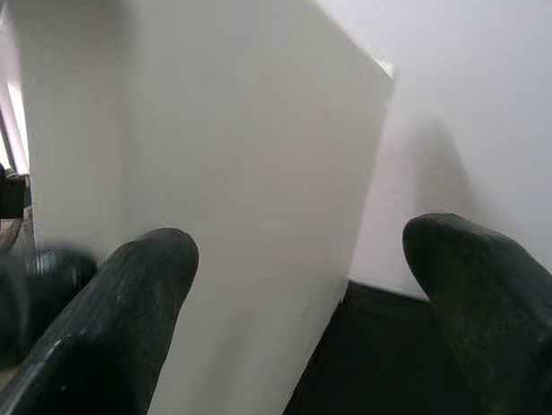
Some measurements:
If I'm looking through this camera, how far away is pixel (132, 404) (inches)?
2.6
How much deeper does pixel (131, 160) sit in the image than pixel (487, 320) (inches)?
0.9
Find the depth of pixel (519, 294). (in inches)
2.4
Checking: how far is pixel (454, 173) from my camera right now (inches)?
16.2
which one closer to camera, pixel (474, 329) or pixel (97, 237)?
pixel (474, 329)
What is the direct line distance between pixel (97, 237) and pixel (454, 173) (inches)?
16.1
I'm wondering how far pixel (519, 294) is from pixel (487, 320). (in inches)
0.4
